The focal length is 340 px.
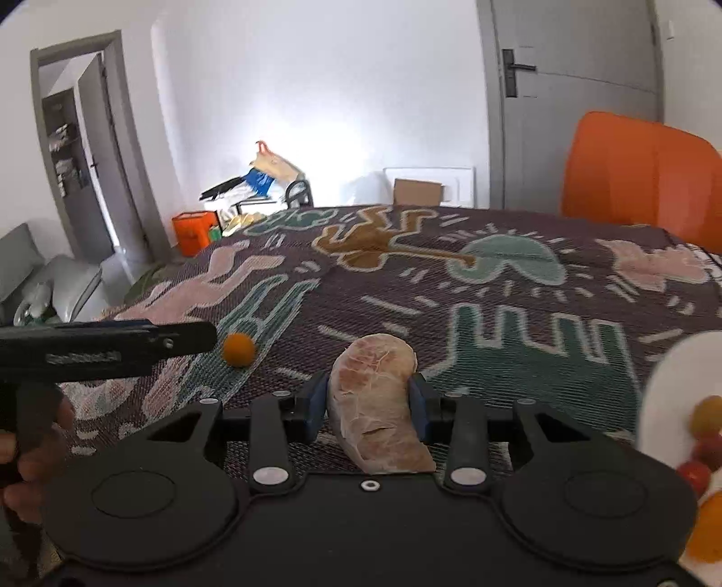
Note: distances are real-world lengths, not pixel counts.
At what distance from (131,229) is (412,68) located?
2.536 metres

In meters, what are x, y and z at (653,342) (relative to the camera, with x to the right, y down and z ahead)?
(0.214, 0.033, 0.187)

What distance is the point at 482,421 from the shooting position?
7.9 centimetres

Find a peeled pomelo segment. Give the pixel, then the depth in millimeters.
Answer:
(377,407), 110 millimeters

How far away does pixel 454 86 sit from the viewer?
1.301 meters

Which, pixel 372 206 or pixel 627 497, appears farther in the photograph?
pixel 372 206

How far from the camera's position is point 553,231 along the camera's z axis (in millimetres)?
349

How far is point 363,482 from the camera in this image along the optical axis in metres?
0.056

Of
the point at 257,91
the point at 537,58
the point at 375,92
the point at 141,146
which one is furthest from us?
the point at 141,146

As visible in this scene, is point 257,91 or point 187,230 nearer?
point 257,91

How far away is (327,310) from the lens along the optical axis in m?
0.275

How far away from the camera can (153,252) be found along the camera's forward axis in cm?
247.6

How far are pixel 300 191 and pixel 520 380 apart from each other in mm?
1804

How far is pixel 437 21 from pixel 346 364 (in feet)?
5.475

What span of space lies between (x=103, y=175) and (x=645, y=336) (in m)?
3.418

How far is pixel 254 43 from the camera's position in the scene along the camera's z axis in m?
1.461

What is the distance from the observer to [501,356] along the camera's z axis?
0.206 m

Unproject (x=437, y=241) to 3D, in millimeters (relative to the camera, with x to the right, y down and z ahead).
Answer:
(70, -60, 346)

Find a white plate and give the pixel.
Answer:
(673,389)
